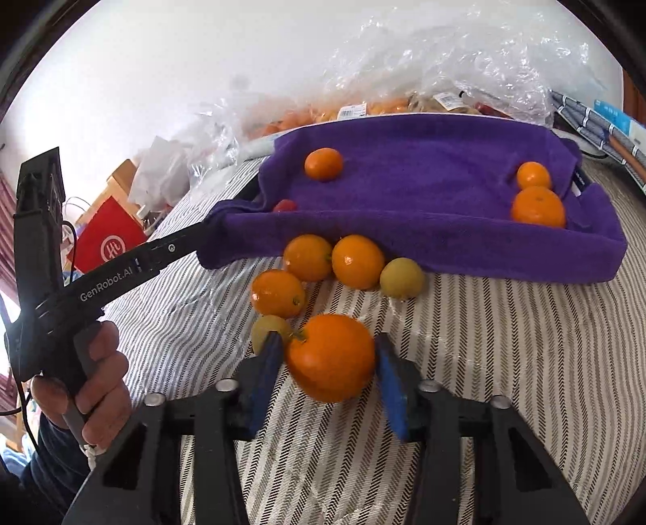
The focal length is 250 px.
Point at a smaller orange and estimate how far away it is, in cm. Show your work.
Pixel: (277, 292)
Edges: (250, 288), (305, 297)
Span in pixels = sqrt((305 - 250)^2 + (297 - 288)^2) = 56 px
True span: about 3.5 cm
Distance = focal length * true span / span in pixels = 250 * 3.5 / 56 = 15.6 cm
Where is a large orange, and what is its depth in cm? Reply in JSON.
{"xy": [330, 356], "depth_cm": 9.6}
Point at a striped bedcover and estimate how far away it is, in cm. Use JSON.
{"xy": [330, 474], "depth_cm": 9.1}
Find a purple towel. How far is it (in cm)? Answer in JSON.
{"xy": [429, 186], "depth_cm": 19.5}
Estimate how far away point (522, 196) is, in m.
0.121
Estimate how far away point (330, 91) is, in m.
0.361
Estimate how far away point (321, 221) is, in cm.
15.9
